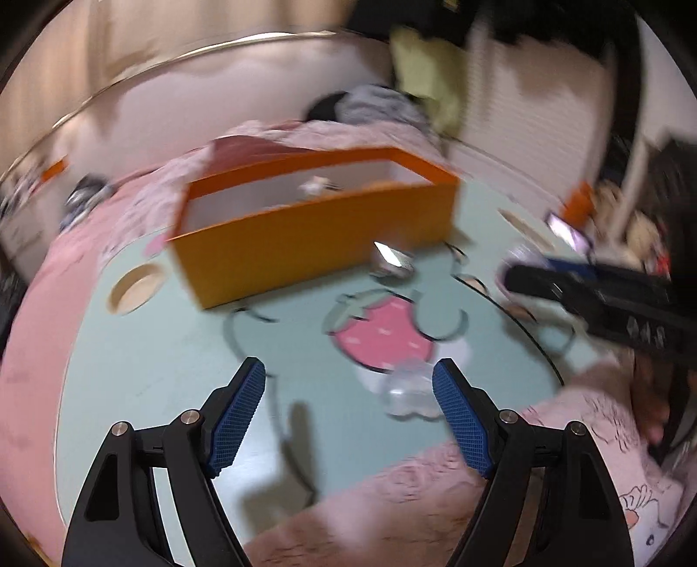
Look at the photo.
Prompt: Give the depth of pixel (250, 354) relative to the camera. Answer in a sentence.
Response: Along the camera's viewing axis, pixel (250, 354) is 0.167 m out.

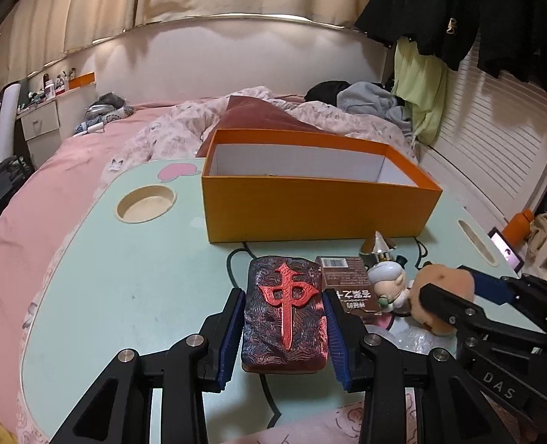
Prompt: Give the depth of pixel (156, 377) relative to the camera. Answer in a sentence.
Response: Along the camera's viewing axis, pixel (156, 377) is 0.061 m out.

